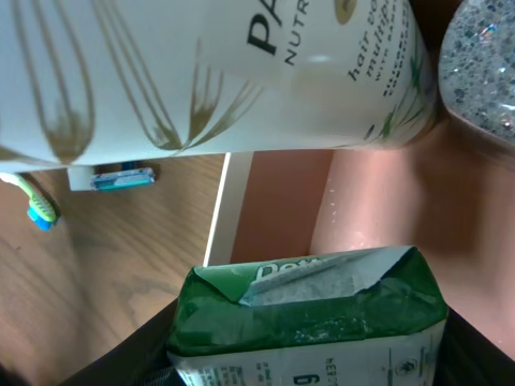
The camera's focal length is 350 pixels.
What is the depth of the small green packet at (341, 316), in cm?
7.1
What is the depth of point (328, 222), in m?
0.196
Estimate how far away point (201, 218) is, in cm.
23.6
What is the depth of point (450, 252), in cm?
17.1
